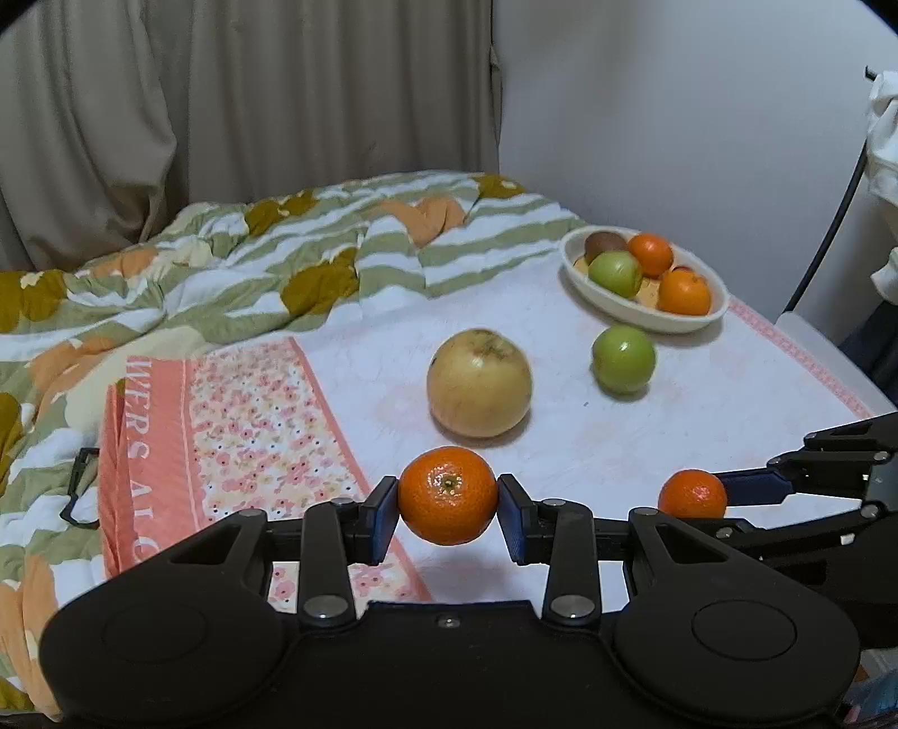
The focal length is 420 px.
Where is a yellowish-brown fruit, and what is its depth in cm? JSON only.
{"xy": [478, 375], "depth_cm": 24.8}
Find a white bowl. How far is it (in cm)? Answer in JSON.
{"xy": [624, 309], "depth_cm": 35.3}
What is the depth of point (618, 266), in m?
0.364
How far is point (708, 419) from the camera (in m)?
0.296
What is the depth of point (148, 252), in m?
0.788
